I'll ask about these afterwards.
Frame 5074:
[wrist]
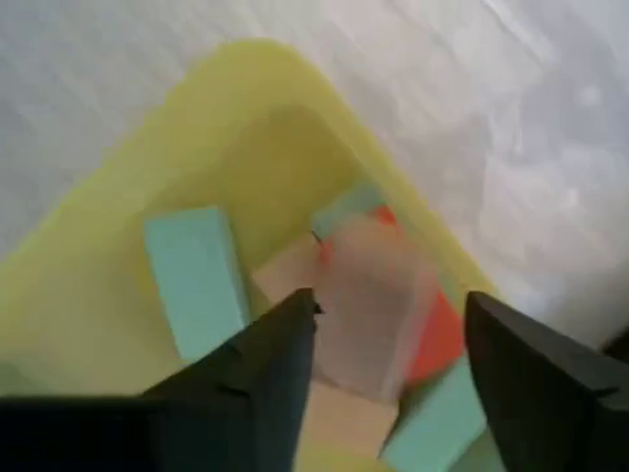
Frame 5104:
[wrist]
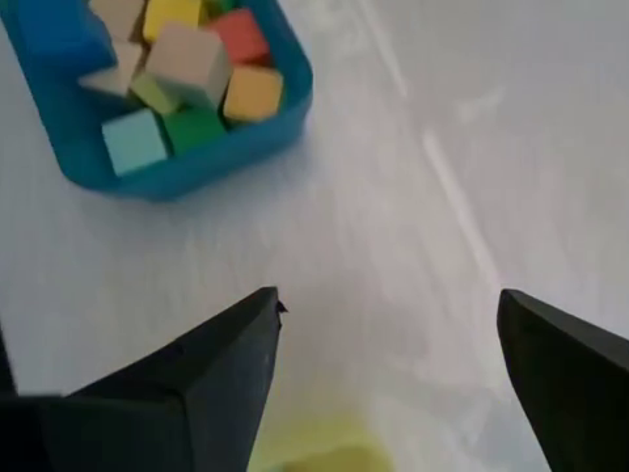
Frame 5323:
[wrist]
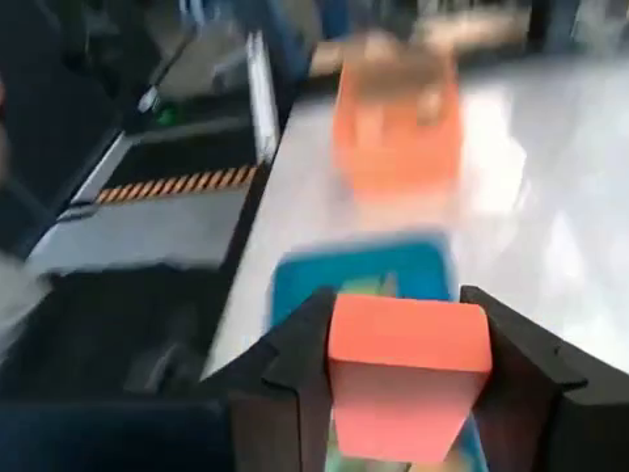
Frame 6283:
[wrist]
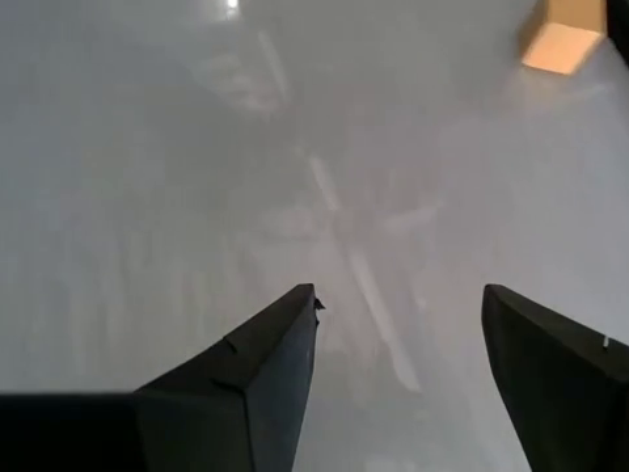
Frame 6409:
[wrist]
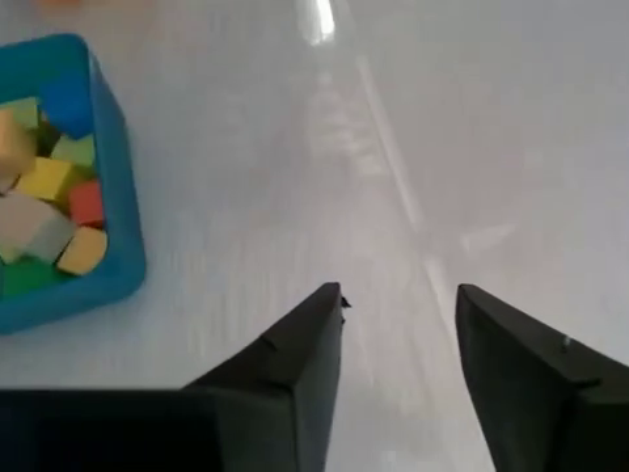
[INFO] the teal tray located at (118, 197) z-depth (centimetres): 29
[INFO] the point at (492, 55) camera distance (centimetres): 37
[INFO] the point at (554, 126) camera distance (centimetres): 34
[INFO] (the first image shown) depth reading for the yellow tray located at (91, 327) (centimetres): 20
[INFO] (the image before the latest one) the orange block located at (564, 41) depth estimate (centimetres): 21
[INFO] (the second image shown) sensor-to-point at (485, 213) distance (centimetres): 26
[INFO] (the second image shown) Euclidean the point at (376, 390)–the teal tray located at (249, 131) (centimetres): 16
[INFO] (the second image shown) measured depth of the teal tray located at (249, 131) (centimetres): 21
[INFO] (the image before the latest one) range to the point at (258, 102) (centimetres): 23
